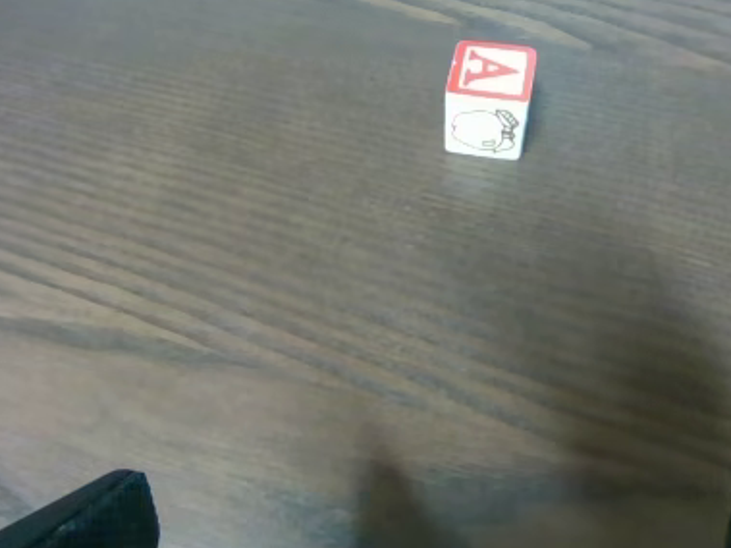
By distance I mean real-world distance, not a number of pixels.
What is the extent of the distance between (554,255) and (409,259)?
0.169 ft

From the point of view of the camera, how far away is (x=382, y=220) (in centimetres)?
23.3

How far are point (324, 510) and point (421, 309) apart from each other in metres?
0.071

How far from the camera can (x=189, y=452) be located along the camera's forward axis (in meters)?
0.195

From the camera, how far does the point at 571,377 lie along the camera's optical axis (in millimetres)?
193

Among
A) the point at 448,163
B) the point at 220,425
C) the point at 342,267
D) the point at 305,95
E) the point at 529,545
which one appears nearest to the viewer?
the point at 529,545

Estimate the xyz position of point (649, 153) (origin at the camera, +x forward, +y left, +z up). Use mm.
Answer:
(237, -112, 48)

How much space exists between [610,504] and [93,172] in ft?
0.733

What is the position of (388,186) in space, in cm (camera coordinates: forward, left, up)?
(24.1, -0.9, 3.4)

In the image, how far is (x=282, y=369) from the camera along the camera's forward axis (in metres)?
0.206

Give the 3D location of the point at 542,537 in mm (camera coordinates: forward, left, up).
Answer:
(170, -50, -74)

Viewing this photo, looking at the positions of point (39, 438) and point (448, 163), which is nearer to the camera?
point (39, 438)

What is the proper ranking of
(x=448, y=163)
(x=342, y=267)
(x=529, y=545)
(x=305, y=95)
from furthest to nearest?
(x=305, y=95) → (x=448, y=163) → (x=342, y=267) → (x=529, y=545)

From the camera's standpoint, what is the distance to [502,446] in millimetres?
184

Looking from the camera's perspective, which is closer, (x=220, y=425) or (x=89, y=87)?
(x=220, y=425)

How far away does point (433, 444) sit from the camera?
0.187 metres

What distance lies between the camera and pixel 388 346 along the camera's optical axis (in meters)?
0.206

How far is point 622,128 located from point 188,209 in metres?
0.173

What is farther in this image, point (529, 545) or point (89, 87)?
point (89, 87)

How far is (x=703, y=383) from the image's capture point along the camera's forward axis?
0.612ft

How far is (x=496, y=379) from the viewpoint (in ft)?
0.642

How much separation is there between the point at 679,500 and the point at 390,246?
4.89 inches

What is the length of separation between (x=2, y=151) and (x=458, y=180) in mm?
185
